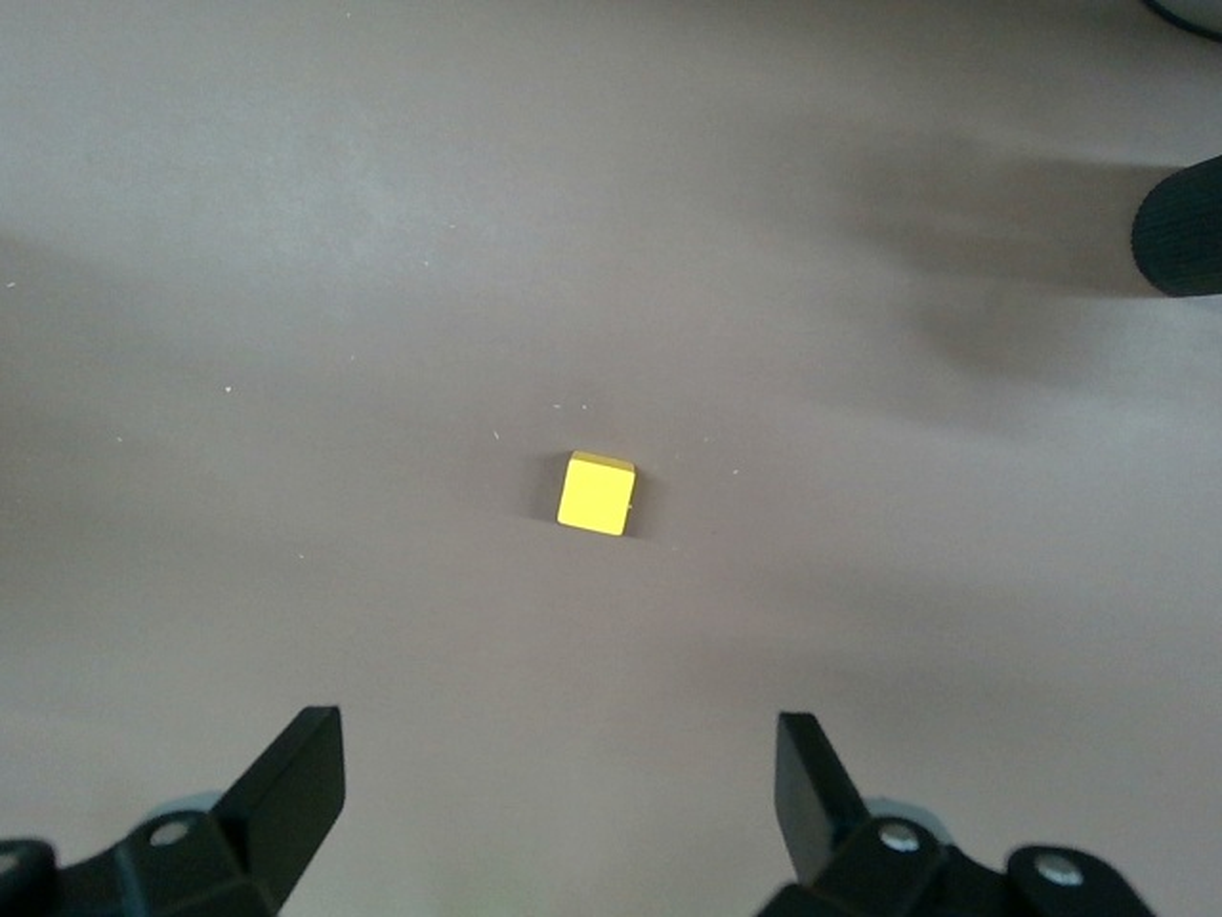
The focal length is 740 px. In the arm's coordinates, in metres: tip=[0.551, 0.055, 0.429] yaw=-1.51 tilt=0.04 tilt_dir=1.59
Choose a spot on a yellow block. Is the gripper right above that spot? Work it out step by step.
Yellow block: pixel (596, 497)
Going straight down, the gripper lands at: (616, 480)
Gap right in the picture ≈ -0.015 m
Gap up in the picture ≈ -0.013 m
Picture right, in the arm's axes = (cos(yaw), sin(yaw)) = (cos(-1.51), sin(-1.51)) = (0.061, -0.998)
Picture up, in the arm's axes = (-sin(yaw), cos(yaw)) = (0.998, 0.061)
Move = gap right × picture right + gap up × picture up = -0.015 × (0.061, -0.998) + (-0.013) × (0.998, 0.061) = (-0.014, 0.014) m
Target = tip + move = (0.551, 0.055) + (-0.014, 0.014) = (0.537, 0.069) m
Length of the move = √((-0.014)² + 0.014²) = 0.01980 m
Lined up (within 0.02 m)? 0.01980 < 0.02, so yes
